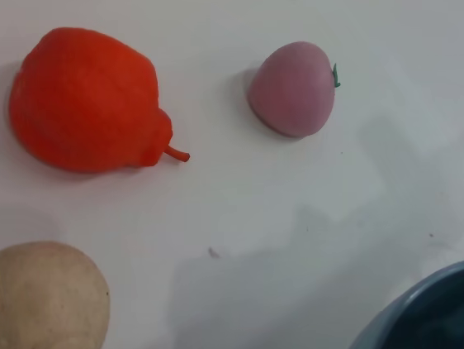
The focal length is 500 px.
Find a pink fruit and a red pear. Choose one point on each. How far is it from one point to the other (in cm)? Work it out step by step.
Pink fruit: pixel (293, 88), depth ≈ 32.2 cm
Red pear: pixel (87, 102), depth ≈ 24.1 cm
Offset in the image plane ≈ 11.5 cm
Depth offset = 32.2 - 24.1 = 8.1 cm
Distance = sqrt(offset in the image plane^2 + depth offset^2) = sqrt(11.5^2 + 8.1^2) = 14.1 cm
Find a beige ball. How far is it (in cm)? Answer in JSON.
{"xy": [38, 308], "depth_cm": 20.2}
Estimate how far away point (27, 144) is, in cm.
26.9
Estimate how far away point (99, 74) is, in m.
0.243
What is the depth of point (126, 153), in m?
0.269
